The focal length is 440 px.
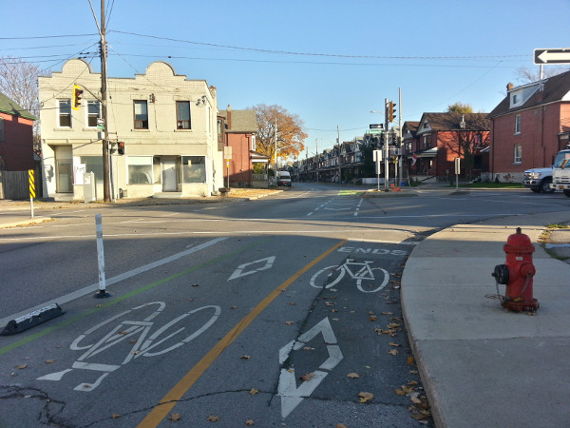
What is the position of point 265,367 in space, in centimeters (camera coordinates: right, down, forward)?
(-18, 145, 419)

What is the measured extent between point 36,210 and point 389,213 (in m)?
18.7

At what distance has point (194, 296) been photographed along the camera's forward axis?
6.51 metres

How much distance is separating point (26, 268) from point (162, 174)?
23973 millimetres

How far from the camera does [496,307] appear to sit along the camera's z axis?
213 inches

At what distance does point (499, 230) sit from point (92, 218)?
15321mm

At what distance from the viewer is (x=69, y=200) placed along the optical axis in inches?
1190

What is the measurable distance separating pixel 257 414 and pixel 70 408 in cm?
147

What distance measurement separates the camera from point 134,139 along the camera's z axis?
30359mm

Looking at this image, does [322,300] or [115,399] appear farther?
[322,300]

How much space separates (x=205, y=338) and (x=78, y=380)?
4.49 ft

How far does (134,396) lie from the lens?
365 centimetres

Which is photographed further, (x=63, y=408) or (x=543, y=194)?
(x=543, y=194)

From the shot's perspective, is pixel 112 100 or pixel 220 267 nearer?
pixel 220 267

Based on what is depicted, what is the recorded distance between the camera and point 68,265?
348 inches

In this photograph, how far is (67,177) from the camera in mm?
31766

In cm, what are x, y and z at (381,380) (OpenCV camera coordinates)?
(86, 148, 395)

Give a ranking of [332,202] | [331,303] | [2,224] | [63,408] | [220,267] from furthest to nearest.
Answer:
[332,202] > [2,224] > [220,267] > [331,303] > [63,408]

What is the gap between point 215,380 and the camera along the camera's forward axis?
3.91 meters

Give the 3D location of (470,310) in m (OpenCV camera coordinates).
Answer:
(2.24, 1.17, 5.36)

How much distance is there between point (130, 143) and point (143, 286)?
25.4 meters

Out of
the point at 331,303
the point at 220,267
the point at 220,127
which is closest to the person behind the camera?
the point at 331,303

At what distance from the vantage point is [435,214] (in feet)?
57.7
